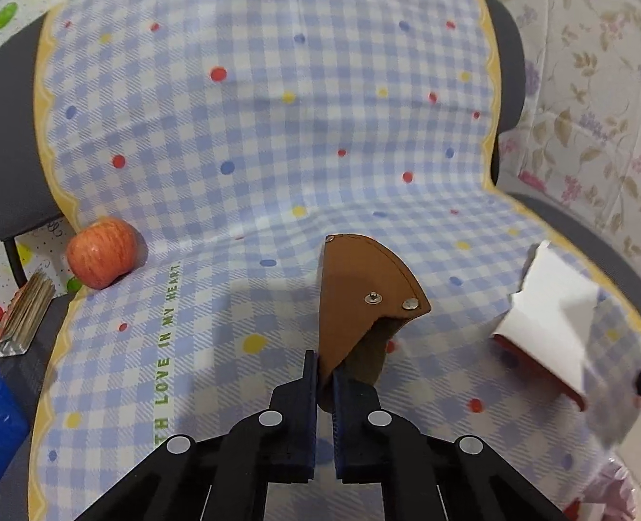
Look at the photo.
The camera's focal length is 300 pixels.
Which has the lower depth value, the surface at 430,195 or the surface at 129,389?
the surface at 129,389
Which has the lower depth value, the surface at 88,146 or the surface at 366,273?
the surface at 366,273
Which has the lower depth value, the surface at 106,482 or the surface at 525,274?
the surface at 106,482
